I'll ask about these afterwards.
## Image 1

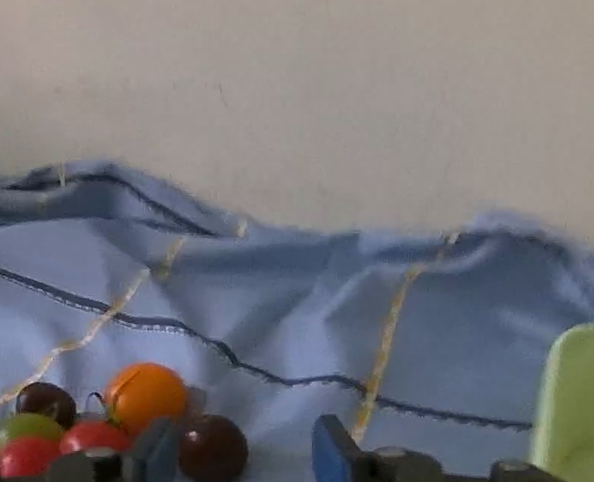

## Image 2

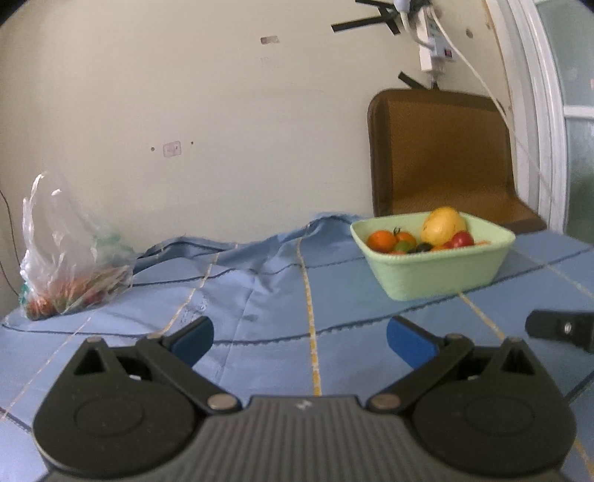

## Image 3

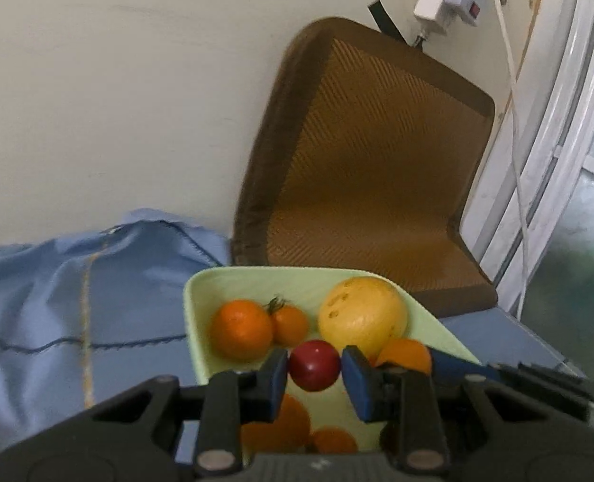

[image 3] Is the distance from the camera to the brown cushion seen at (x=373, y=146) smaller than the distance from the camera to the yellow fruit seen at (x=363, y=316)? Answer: no
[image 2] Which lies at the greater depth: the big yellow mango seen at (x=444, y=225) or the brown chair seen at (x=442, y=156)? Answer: the brown chair
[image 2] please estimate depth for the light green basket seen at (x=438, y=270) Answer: 234mm
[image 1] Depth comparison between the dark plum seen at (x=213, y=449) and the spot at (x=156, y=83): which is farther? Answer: the spot at (x=156, y=83)
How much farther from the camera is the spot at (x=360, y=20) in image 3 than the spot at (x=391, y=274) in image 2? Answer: 63mm
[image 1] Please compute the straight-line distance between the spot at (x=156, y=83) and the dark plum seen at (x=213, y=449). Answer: 241mm
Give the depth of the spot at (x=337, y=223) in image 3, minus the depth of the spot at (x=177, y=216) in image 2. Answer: -64mm
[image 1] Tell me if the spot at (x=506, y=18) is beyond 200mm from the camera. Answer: yes
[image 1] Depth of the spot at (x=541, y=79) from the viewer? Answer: 273mm
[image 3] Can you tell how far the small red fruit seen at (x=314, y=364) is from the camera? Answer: 141mm
